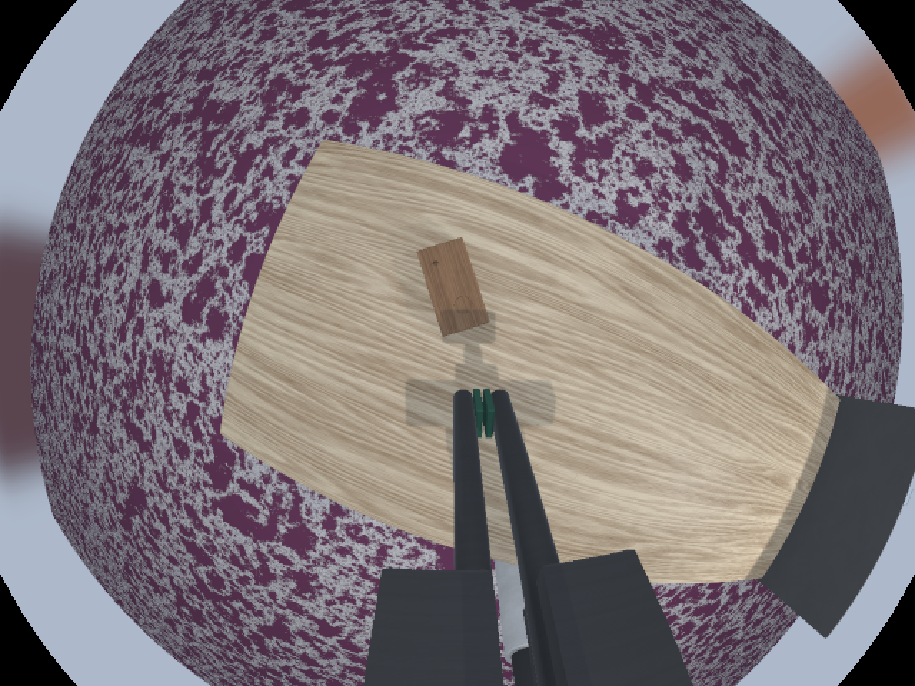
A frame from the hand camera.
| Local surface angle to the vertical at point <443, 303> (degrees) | 90° |
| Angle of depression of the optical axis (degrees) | 88° |
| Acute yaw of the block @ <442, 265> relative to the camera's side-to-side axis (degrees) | 73° |
